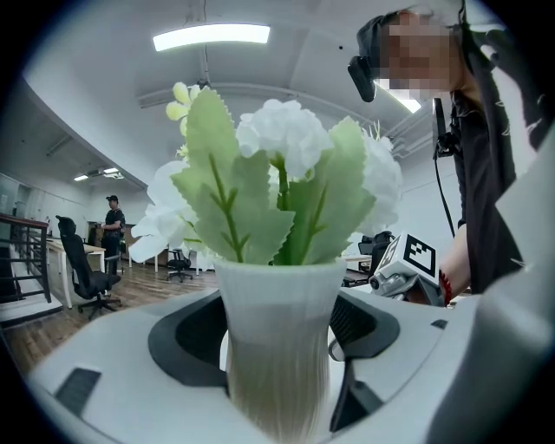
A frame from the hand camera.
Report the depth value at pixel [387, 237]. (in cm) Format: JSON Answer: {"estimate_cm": 110.6}
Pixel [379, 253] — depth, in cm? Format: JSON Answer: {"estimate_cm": 98.5}
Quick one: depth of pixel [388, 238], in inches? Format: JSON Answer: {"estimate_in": 43.4}
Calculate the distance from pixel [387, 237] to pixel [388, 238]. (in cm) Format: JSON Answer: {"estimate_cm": 1.3}
